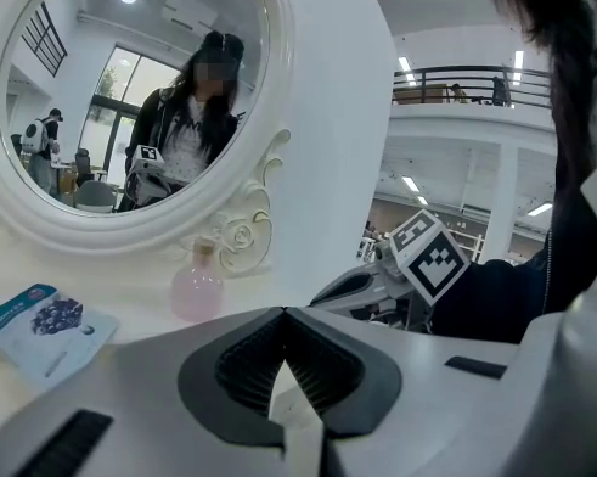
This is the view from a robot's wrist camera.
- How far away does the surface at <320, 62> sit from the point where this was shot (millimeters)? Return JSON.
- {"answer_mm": 335}
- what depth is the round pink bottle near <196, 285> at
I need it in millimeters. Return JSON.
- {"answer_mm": 224}
